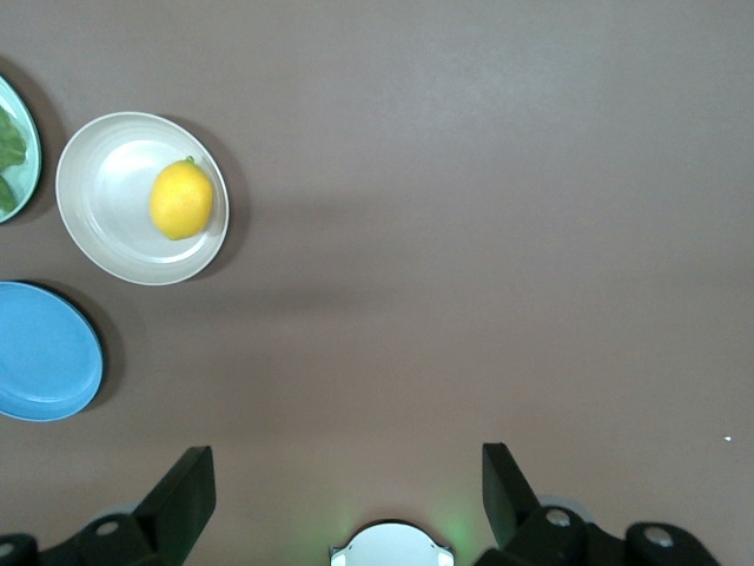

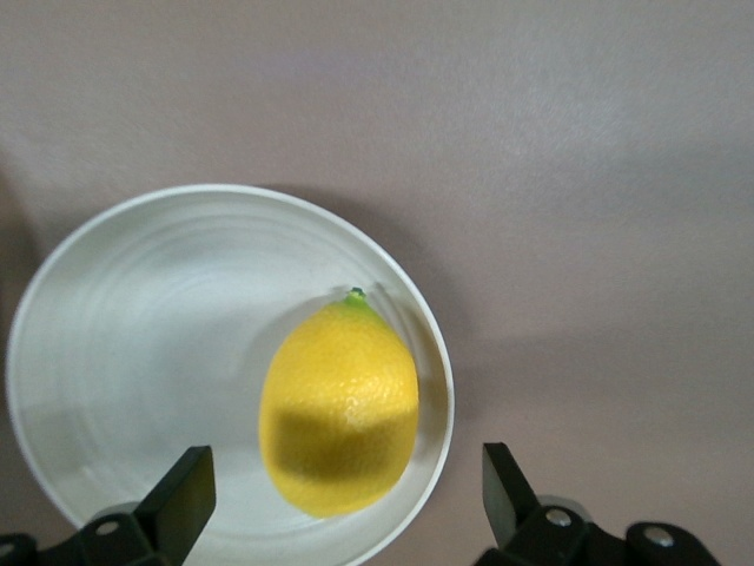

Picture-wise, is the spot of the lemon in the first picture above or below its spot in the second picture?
above
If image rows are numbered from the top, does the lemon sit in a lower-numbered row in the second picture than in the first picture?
no
